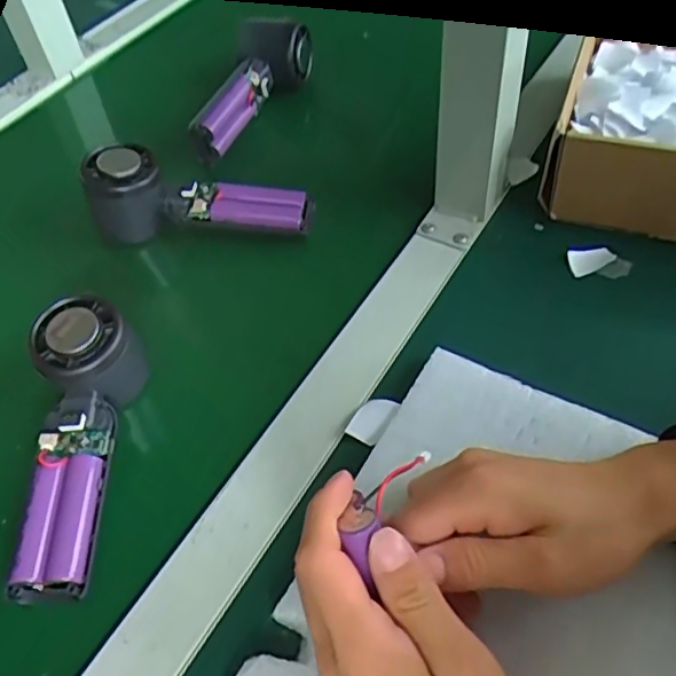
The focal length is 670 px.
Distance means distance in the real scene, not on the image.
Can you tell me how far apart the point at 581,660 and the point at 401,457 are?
13.0cm

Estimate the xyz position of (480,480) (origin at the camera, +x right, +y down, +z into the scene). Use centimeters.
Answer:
(6.0, 6.0, 28.1)

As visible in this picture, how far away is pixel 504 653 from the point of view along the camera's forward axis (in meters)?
0.295

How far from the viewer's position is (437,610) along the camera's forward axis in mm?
247

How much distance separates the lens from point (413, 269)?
0.507 metres

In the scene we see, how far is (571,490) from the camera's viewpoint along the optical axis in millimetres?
284

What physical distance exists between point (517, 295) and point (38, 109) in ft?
1.639

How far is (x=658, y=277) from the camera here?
0.433 metres

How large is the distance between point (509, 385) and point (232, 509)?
0.168 metres

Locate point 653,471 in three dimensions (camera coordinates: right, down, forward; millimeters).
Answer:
(140, 59, 298)

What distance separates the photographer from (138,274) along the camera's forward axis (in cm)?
53.8

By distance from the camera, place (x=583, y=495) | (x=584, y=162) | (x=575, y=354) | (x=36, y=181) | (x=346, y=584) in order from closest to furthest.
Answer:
1. (x=346, y=584)
2. (x=583, y=495)
3. (x=584, y=162)
4. (x=575, y=354)
5. (x=36, y=181)

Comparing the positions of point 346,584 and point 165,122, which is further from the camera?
point 165,122

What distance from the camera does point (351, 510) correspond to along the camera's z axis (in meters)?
0.270

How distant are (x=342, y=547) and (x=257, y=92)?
44.0 centimetres

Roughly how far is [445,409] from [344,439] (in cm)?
5.9

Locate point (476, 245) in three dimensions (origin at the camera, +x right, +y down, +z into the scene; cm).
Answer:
(9.8, -6.6, 47.8)

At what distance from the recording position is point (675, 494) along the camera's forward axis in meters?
0.285

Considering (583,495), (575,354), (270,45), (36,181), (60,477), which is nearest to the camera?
(583,495)

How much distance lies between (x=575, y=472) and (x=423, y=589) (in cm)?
9.6

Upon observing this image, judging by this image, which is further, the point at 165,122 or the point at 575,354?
the point at 165,122

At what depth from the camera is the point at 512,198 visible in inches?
19.57
